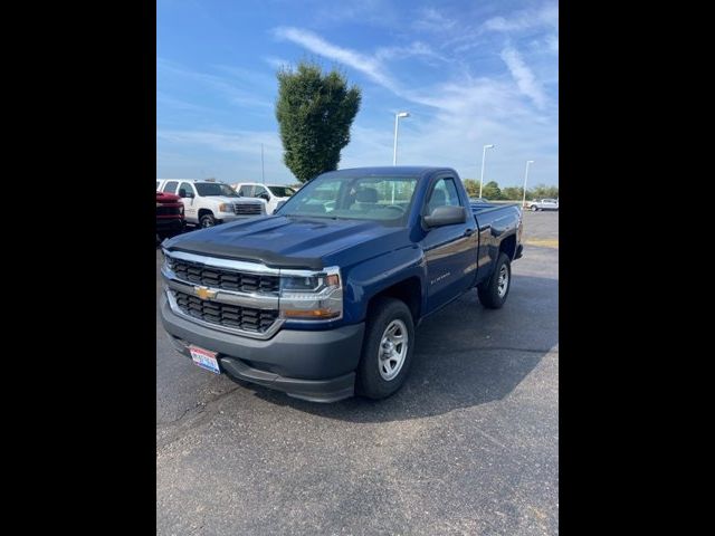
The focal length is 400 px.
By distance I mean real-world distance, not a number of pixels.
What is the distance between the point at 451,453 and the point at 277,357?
4.14 feet

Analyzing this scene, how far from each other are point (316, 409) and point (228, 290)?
1155mm

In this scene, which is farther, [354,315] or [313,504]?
[354,315]

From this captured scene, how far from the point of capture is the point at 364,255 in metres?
2.73

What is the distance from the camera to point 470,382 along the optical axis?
346 cm

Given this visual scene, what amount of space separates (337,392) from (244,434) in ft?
2.44

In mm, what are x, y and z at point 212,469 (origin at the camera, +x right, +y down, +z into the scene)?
(-872, 1215, 2385)

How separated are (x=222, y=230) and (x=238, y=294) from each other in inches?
37.6

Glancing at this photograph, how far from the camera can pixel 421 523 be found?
1.98 m

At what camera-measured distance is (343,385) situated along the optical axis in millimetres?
2609

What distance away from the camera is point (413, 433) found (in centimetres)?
272

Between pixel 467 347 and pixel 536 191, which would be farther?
pixel 536 191

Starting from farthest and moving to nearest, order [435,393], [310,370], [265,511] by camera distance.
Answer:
[435,393], [310,370], [265,511]

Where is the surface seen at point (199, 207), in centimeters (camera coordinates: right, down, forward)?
(-527, -203, 1320)

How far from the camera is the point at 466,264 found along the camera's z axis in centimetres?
429

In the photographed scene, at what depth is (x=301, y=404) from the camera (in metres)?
3.10

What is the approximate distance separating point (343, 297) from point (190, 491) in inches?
54.5

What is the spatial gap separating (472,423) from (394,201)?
206 centimetres

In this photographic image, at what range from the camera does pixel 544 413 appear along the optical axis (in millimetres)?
2990

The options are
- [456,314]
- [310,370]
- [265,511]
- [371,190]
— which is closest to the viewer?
[265,511]

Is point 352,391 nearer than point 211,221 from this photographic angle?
Yes

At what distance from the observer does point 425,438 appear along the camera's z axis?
2.67 metres

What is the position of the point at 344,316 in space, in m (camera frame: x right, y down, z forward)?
(-0.08, 0.31, 2.51)
